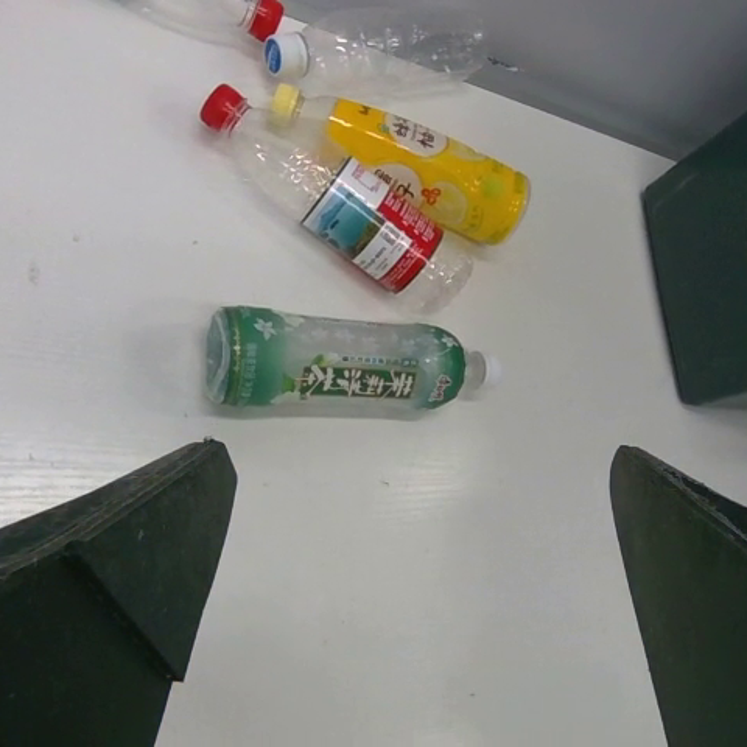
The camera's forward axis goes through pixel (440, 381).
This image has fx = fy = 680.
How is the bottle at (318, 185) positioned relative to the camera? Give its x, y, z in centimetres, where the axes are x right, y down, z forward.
-8.8, -14.0, 48.4
